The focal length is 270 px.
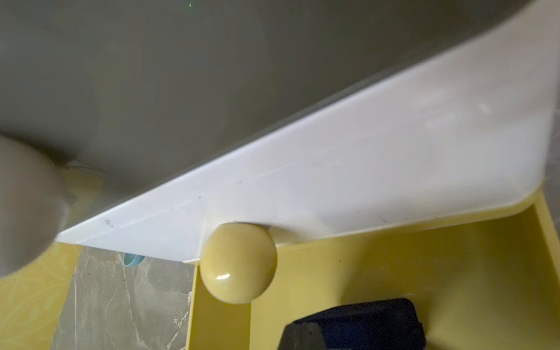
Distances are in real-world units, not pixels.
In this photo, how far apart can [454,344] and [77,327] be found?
20.59 inches

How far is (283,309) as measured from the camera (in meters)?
0.20

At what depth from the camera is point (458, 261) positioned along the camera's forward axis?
0.14 metres

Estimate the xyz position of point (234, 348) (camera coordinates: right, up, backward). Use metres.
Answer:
(-0.034, -0.124, -0.208)

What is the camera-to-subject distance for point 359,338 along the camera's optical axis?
0.405 ft

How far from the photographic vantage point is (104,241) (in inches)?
5.36

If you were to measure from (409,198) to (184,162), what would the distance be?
0.206 ft

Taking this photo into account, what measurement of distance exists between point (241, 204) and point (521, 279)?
0.457ft

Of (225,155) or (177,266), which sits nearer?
(225,155)

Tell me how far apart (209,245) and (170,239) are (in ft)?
0.12

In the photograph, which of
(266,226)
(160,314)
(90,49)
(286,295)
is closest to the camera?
(90,49)

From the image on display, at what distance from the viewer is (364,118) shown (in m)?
0.05

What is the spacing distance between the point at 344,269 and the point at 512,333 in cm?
9.1

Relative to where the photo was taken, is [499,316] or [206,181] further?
[499,316]

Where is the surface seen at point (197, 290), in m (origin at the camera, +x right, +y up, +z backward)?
(-0.059, -0.078, -0.198)

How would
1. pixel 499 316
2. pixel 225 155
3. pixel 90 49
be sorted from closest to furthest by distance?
pixel 90 49, pixel 225 155, pixel 499 316

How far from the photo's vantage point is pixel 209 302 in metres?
0.20

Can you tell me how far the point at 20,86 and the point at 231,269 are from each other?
0.07 m

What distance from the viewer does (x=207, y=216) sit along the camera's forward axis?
9.8cm

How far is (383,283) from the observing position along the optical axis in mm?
166

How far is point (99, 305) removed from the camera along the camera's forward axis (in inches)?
16.39

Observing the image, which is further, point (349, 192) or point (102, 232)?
point (102, 232)

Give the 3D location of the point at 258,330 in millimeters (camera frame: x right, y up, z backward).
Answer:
(-16, -114, -213)
